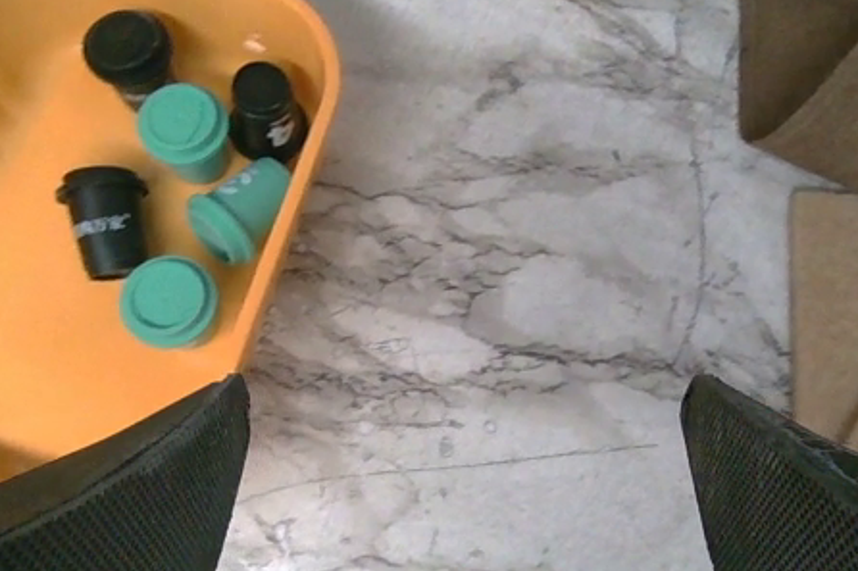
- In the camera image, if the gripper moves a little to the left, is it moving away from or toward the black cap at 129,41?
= toward
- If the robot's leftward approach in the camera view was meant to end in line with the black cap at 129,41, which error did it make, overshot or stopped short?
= stopped short
